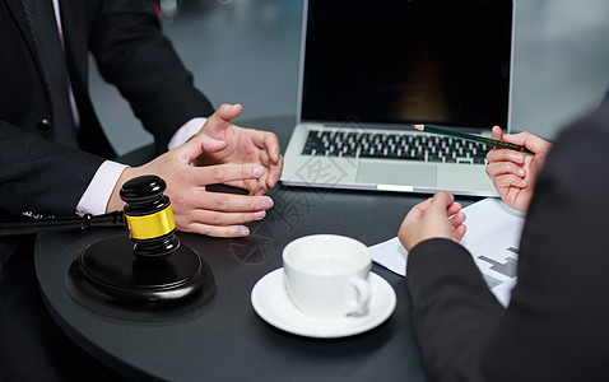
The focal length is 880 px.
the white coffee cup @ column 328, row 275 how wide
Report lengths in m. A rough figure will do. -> Maybe 0.09 meters.
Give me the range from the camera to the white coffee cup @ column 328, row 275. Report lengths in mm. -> The camera is 884 millimeters from the white coffee cup @ column 328, row 275.
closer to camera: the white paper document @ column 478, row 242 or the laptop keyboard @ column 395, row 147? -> The white paper document is in front.
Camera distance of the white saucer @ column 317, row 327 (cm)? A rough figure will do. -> 90 centimeters.
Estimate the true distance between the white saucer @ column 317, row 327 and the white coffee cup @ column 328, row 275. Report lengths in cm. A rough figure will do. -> Around 6 centimeters.
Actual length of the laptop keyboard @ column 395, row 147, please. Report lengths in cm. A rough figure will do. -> 28 centimeters end to end.
